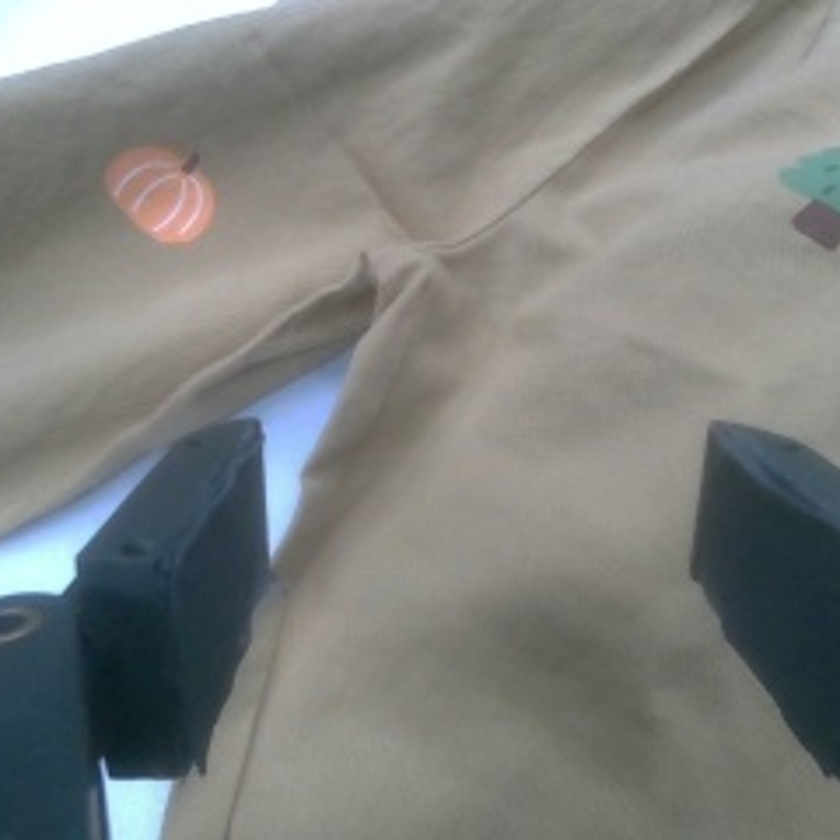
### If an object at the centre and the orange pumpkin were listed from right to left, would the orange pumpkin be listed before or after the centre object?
after

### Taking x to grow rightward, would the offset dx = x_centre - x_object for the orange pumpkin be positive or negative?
positive

